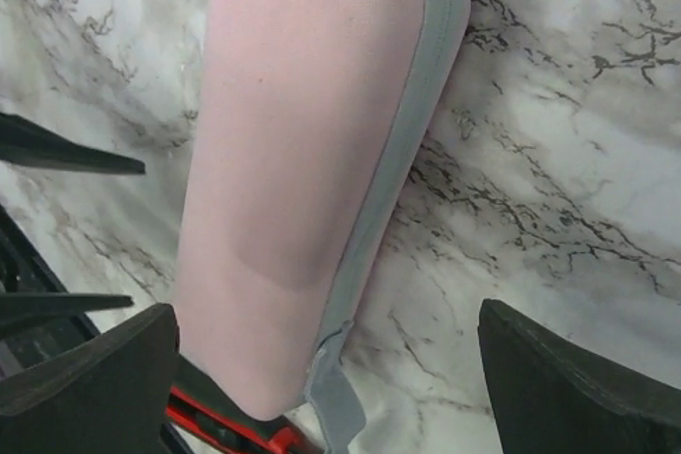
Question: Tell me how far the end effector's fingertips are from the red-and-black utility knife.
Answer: 139 mm

